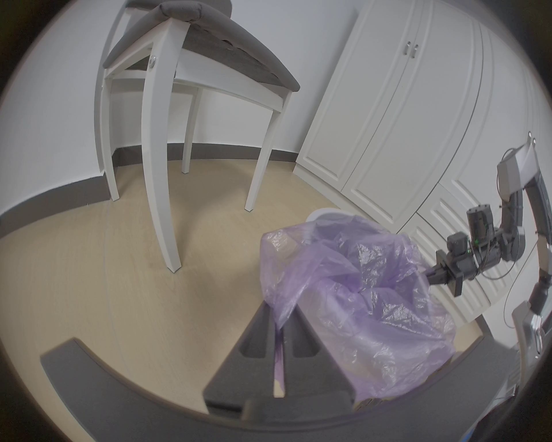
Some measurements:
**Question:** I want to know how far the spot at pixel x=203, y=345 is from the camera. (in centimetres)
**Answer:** About 21.0 centimetres

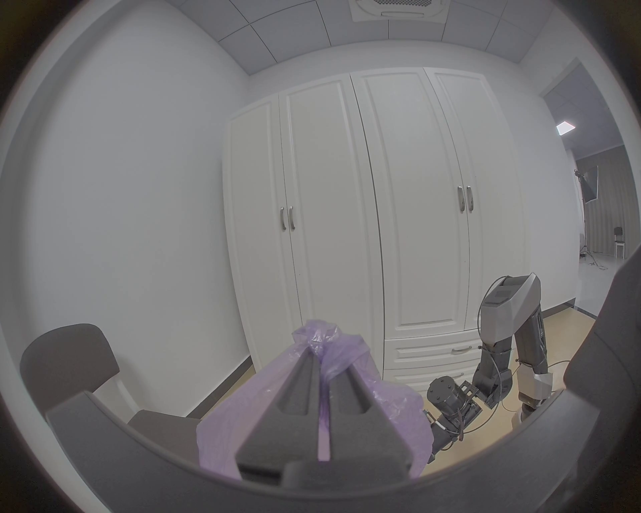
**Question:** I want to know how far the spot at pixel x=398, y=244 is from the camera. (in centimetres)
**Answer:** About 68.4 centimetres

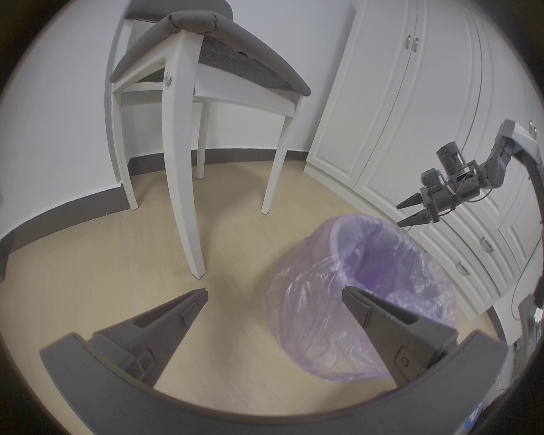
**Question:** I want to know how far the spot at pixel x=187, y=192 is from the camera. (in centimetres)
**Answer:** About 18.4 centimetres

